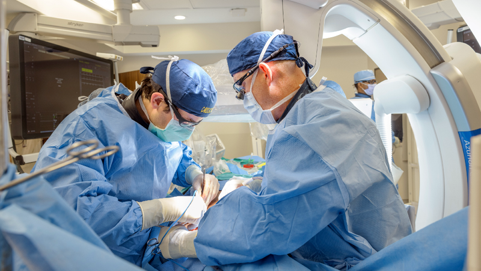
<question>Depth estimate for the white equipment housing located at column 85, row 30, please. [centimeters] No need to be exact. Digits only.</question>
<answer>170</answer>
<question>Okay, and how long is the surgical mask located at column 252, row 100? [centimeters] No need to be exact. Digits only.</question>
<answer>30</answer>
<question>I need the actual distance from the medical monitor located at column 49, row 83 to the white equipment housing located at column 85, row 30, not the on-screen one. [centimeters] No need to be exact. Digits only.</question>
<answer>33</answer>
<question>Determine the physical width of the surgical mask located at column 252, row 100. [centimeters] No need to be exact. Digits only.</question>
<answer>15</answer>
